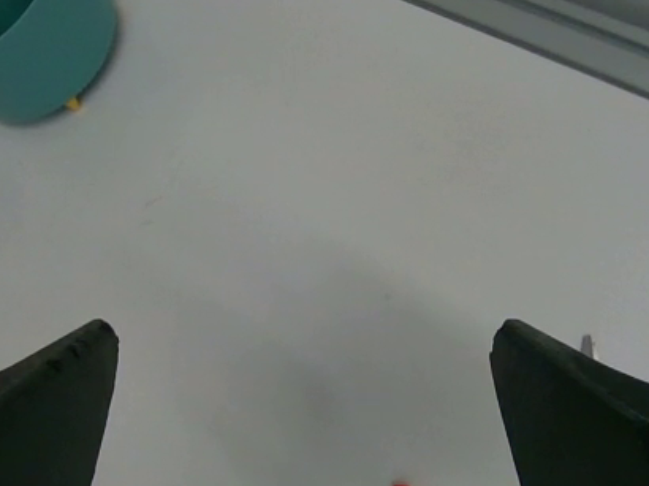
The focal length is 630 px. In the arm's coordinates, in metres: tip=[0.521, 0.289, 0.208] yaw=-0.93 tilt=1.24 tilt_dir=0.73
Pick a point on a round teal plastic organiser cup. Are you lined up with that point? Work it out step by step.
Round teal plastic organiser cup: pixel (3, 5)
Spot straight below the gripper: (410, 422)
Gap right in the picture ≈ -0.247 m
Gap up in the picture ≈ 0.276 m
Picture right, in the arm's axes = (cos(yaw), sin(yaw)) = (cos(-0.93), sin(-0.93)) = (0.598, -0.802)
Picture up, in the arm's axes = (-sin(yaw), cos(yaw)) = (0.802, 0.598)
Move = gap right × picture right + gap up × picture up = -0.247 × (0.598, -0.802) + 0.276 × (0.802, 0.598) = (0.074, 0.363) m
New position = tip + move = (0.521, 0.289) + (0.074, 0.363) = (0.595, 0.652) m
Distance to move = √(0.074² + 0.363²) = 0.370 m
Lined up (within 0.02 m)? 0.370 ≥ 0.02, so no
